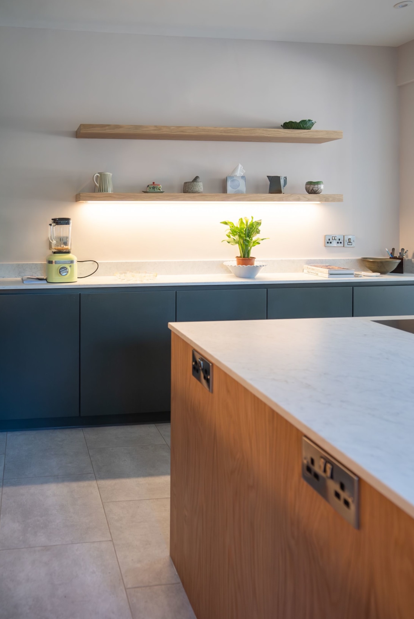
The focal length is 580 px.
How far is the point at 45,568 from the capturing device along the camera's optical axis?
202 centimetres

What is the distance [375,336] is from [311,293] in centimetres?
203

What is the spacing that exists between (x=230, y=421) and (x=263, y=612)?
1.41ft

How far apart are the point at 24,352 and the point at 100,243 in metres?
0.97

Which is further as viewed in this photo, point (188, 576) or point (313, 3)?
point (313, 3)

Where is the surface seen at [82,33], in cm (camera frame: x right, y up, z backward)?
(-83, 184, -385)

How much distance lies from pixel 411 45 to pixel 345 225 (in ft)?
4.52

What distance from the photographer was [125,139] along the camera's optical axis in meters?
3.94

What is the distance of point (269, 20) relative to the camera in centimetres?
383

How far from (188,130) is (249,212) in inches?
30.2

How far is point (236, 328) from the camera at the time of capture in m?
1.92

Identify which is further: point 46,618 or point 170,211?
point 170,211

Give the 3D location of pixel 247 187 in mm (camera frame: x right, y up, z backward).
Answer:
(292, 885, -4210)

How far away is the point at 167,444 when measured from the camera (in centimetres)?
327

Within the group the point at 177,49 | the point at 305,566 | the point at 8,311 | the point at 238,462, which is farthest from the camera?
the point at 177,49

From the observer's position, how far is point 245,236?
4.01m

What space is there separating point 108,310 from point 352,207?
2090 mm

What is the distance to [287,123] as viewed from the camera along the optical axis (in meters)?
4.05

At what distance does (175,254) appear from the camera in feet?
13.5

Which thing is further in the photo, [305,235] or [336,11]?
[305,235]

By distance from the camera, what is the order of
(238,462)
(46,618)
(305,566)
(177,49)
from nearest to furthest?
(305,566) → (238,462) → (46,618) → (177,49)

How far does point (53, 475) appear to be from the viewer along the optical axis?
282cm

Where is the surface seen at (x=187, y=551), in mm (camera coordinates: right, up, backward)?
(-63, -773, -1857)
